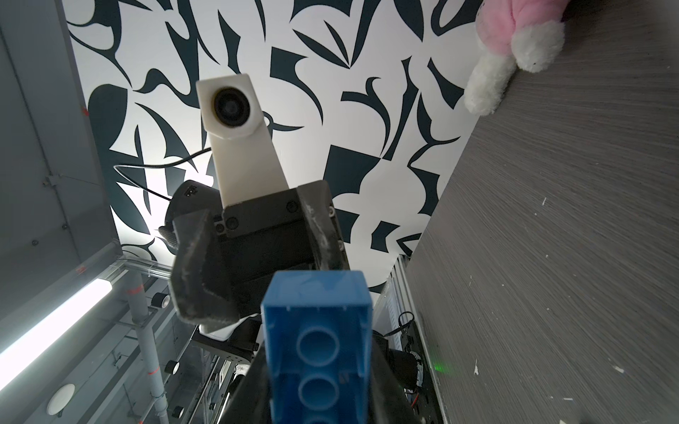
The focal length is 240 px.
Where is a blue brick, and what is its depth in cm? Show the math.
Location: (317, 305)
Opposite edges: (266, 347), (370, 347)
Apparent size = 370 - 266 = 104 px
True size ≈ 3.1 cm
Depth = focal length * true size / apparent size = 240 * 3.1 / 104 = 7.2 cm
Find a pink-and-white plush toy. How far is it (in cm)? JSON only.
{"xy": [520, 27], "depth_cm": 31.1}
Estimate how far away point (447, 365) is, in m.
0.422
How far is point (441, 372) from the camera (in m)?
0.434
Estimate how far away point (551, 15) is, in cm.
28.7
